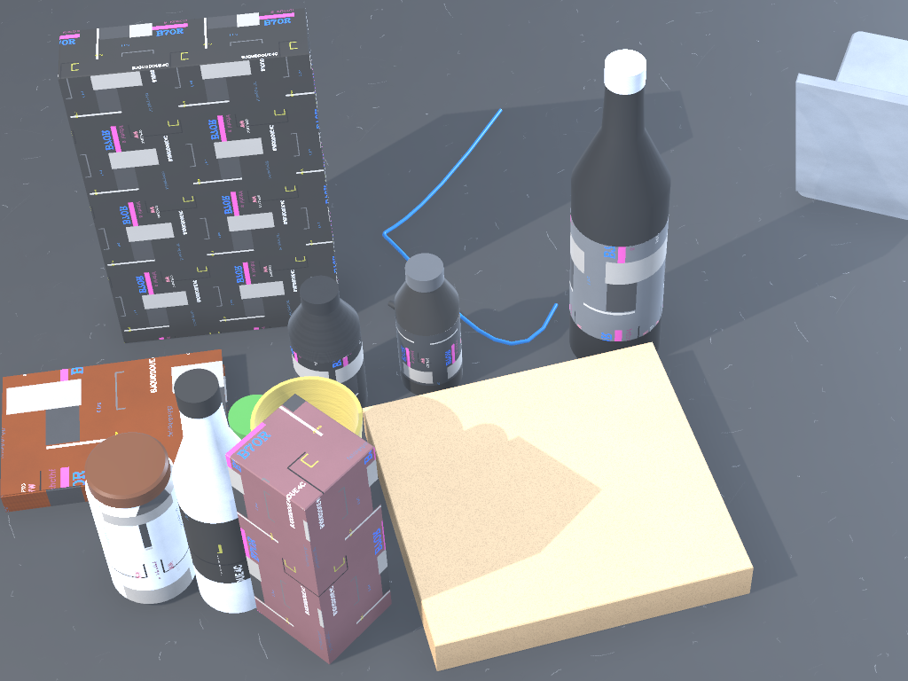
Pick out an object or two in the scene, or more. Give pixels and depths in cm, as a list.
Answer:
- box [552, 505]: 145.7 cm
- bottle [618, 222]: 145.4 cm

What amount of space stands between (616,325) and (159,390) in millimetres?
374

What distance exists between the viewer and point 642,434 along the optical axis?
1.500m

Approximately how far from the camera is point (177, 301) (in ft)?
5.233

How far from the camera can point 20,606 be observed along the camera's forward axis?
145.7 centimetres

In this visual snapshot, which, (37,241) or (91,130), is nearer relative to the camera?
(91,130)

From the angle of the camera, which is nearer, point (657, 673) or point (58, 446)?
point (657, 673)

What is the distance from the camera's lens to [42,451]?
5.014 ft

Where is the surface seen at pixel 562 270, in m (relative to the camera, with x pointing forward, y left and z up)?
(1.665, -0.094, 0.061)

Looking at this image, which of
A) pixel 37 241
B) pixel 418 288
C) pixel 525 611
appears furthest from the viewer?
pixel 37 241

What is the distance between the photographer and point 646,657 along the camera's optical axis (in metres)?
1.408

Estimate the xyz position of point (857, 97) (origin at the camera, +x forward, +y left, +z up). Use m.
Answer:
(1.510, -0.316, 0.190)

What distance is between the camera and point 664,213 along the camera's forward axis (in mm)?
1473

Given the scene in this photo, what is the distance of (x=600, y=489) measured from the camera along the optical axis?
4.810ft

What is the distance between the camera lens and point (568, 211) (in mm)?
1712

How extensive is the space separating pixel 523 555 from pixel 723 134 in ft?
1.724

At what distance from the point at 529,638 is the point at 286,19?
49.3 cm

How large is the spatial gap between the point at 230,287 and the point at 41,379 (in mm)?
171
